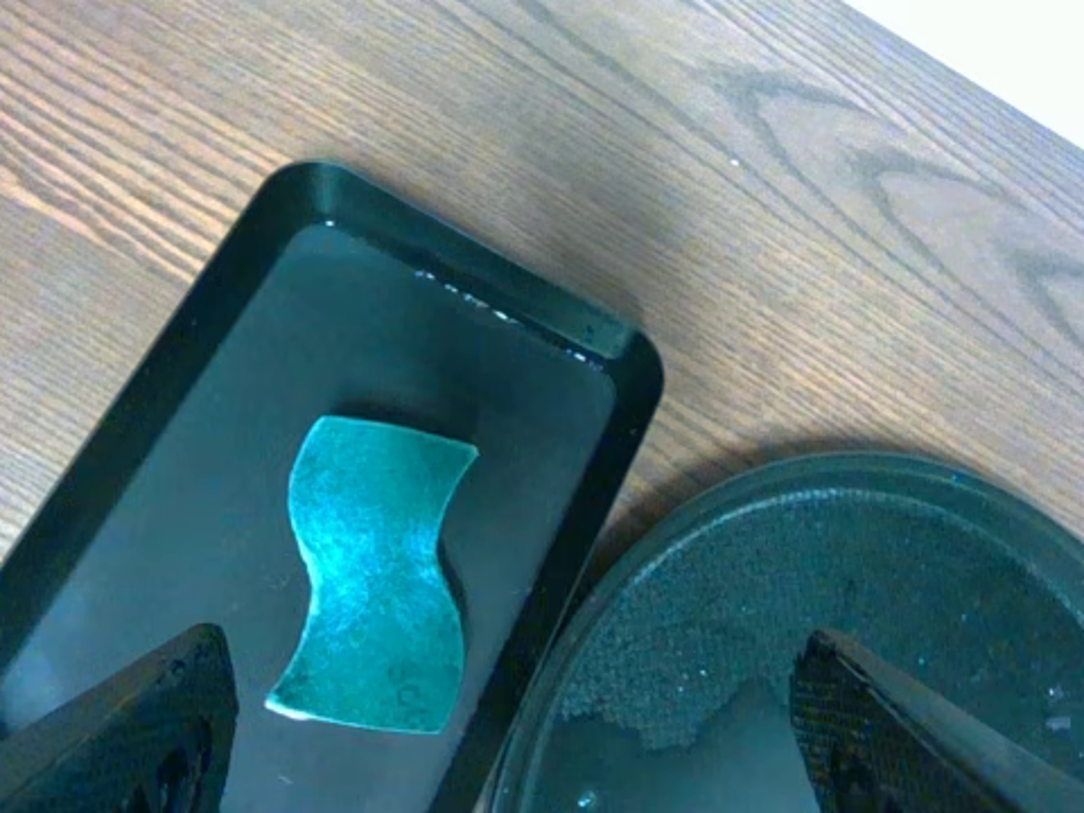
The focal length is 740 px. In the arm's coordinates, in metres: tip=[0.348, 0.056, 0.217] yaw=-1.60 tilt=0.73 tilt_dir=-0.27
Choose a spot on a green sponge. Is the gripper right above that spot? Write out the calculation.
Green sponge: at (378, 665)
Spot straight below the gripper: (403, 619)
Gap right in the image: about -0.009 m
Gap up in the image: about -0.016 m
Image right, in the arm's axes = (cos(yaw), sin(yaw)) = (cos(-1.60), sin(-1.60)) = (-0.029, -1.000)
Image up, in the arm's axes = (-sin(yaw), cos(yaw)) = (1.000, -0.029)
Move = gap right * image right + gap up * image up = -0.009 * (-0.029, -1.000) + (-0.016) * (1.000, -0.029) = (-0.016, 0.009) m
New position = tip + move = (0.348, 0.056) + (-0.016, 0.009) = (0.332, 0.065) m
Distance to move = sqrt((-0.016)^2 + 0.009^2) = 0.018 m
Lined up (within 0.02 m)? 0.018 < 0.02, so yes
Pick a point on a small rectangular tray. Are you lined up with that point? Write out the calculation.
Small rectangular tray: at (357, 315)
Spot straight below the gripper: (403, 619)
Gap right in the image: about -0.025 m
Gap up in the image: about 0.132 m
Image right, in the arm's axes = (cos(yaw), sin(yaw)) = (cos(-1.60), sin(-1.60)) = (-0.029, -1.000)
Image up, in the arm's axes = (-sin(yaw), cos(yaw)) = (1.000, -0.029)
Move = gap right * image right + gap up * image up = -0.025 * (-0.029, -1.000) + 0.132 * (1.000, -0.029) = (0.133, 0.021) m
New position = tip + move = (0.348, 0.056) + (0.133, 0.021) = (0.481, 0.077) m
Distance to move = sqrt(0.133^2 + 0.021^2) = 0.135 m
Lined up (within 0.02 m)? 0.135 >= 0.02, so no
